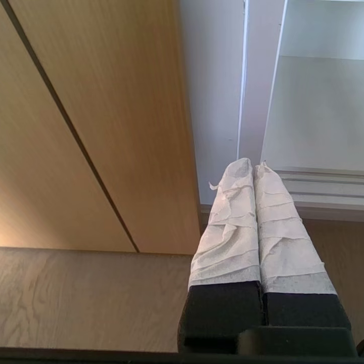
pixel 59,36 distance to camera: 34.2cm
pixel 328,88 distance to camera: 100.9cm
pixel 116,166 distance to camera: 51.6cm
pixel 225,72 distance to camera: 48.7cm
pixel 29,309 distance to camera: 78.7cm
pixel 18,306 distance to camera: 79.5cm
